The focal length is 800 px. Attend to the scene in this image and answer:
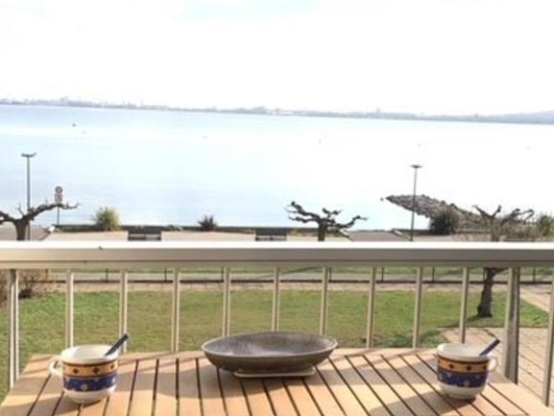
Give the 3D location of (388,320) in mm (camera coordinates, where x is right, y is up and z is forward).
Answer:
(1724, -1740, 12288)

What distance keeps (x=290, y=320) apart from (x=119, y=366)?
914 centimetres

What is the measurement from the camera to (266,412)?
1.56 meters

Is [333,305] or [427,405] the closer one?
[427,405]

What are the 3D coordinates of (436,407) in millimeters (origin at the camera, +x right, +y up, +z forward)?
(324, -407, 1608)

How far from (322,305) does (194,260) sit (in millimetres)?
446

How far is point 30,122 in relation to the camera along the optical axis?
67.9 m

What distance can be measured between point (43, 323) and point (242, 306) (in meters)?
3.04

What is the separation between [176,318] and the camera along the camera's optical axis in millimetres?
2339

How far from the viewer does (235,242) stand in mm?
2311

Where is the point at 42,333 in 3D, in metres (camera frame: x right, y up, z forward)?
(-2.98, -1.60, 10.27)

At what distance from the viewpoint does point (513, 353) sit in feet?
8.27

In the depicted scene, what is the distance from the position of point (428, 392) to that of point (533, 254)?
32.8 inches

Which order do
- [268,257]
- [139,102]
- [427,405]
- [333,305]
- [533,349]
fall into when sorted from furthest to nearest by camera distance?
[139,102] → [333,305] → [533,349] → [268,257] → [427,405]

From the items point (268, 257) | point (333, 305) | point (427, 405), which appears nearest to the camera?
point (427, 405)

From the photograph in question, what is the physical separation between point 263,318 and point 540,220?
8.05 metres

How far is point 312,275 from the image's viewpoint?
16236 millimetres

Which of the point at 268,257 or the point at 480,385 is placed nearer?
the point at 480,385

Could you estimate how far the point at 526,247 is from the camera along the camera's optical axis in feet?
7.77

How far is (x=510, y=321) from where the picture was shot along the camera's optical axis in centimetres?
262

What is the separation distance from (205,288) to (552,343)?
11800mm

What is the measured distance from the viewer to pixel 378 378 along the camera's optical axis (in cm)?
180

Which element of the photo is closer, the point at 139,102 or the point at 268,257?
the point at 268,257
